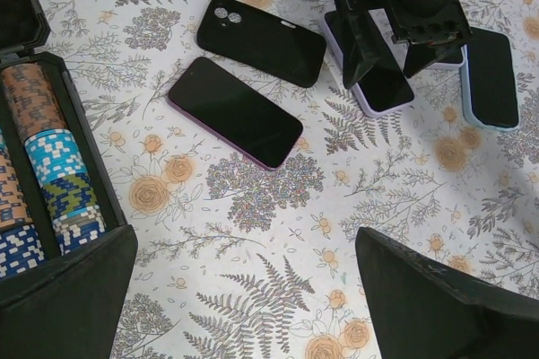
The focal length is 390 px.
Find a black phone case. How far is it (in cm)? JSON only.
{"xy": [265, 41], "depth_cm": 46.5}
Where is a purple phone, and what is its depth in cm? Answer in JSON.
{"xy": [209, 93], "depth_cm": 42.7}
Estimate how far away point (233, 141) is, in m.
0.418
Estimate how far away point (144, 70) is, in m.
0.429
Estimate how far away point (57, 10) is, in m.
0.429
